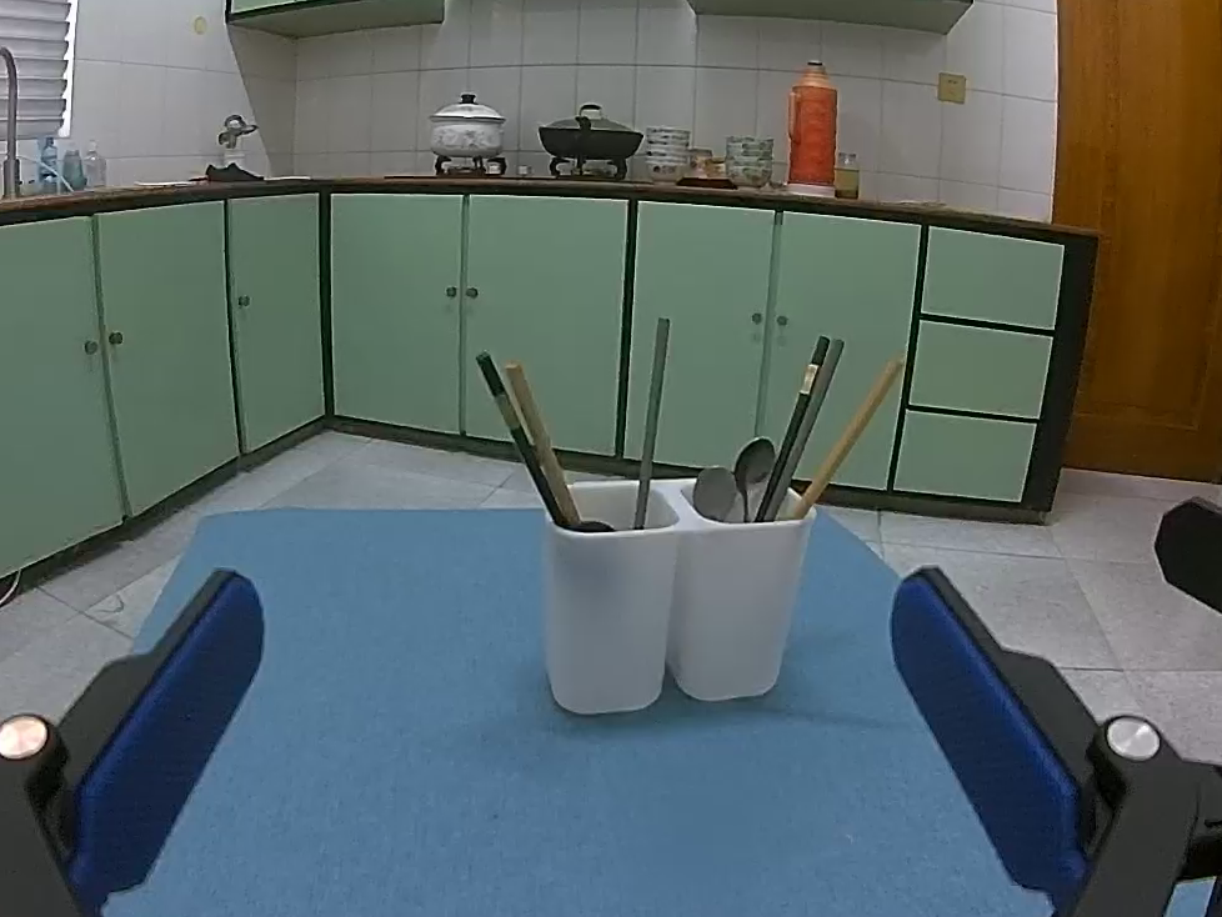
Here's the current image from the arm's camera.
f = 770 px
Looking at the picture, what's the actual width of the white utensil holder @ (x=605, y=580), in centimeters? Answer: approx. 6.9 cm
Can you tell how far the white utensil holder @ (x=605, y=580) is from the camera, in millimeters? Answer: approx. 388 mm
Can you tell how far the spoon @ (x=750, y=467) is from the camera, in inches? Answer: approx. 17.9 in
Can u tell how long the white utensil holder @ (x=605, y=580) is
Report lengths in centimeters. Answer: approx. 13.5 cm
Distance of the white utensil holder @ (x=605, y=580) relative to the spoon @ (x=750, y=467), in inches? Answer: approx. 4.8 in
